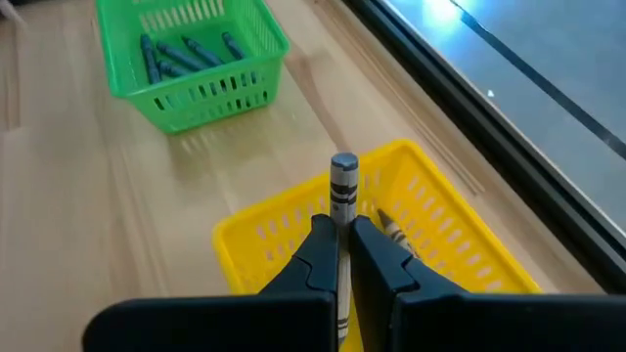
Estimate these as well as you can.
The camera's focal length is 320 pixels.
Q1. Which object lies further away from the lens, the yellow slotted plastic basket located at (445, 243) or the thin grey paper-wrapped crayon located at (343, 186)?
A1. yellow slotted plastic basket

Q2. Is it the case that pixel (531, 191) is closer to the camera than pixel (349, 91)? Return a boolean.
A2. true

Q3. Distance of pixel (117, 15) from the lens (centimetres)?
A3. 25.2

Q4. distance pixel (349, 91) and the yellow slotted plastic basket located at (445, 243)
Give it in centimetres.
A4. 15.3

